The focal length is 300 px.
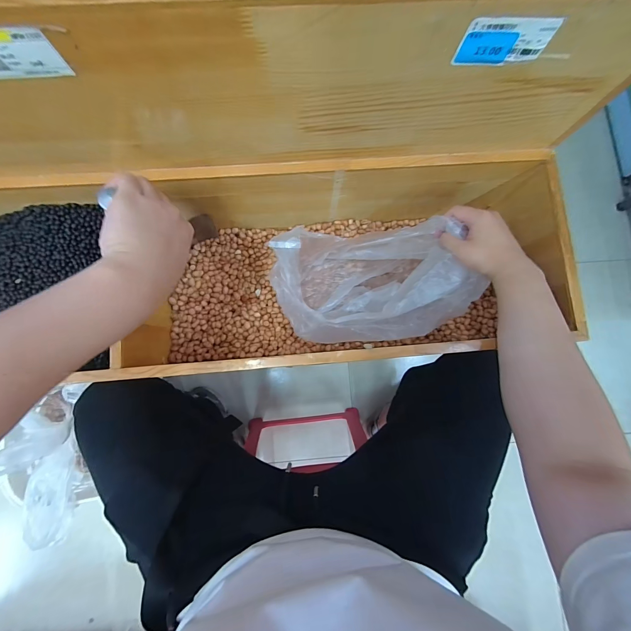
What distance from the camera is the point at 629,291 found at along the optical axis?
1.14 meters

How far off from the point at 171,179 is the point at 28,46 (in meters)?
0.15

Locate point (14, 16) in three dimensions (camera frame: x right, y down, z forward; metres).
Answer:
(-0.217, -0.215, 0.219)

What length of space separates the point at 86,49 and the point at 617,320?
168.5 centimetres

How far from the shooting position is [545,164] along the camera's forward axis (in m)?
0.43

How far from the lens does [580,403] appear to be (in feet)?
0.97

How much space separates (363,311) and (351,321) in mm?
49

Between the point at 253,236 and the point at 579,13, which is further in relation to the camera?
the point at 253,236

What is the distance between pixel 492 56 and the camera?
10.95 inches

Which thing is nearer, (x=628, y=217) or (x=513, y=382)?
(x=513, y=382)

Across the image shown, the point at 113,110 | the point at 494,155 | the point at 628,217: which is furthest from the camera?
the point at 628,217

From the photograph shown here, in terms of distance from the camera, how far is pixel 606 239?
121.6 centimetres

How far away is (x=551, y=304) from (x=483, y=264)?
0.09 m

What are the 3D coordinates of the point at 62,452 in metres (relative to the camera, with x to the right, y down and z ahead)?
(-0.597, 0.322, 0.717)

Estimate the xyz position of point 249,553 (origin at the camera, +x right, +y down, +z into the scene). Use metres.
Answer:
(-0.078, 0.281, 0.359)

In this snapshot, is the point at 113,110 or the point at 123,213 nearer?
the point at 123,213

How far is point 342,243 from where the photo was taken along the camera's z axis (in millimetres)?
502

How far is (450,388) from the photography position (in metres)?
0.57

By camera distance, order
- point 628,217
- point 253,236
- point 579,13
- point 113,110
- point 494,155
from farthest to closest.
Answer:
point 628,217 > point 253,236 > point 494,155 > point 113,110 > point 579,13

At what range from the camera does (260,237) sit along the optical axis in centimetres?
57.8

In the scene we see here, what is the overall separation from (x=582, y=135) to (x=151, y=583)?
2.11m

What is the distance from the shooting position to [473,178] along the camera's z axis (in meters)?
0.47

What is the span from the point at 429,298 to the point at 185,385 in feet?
2.93
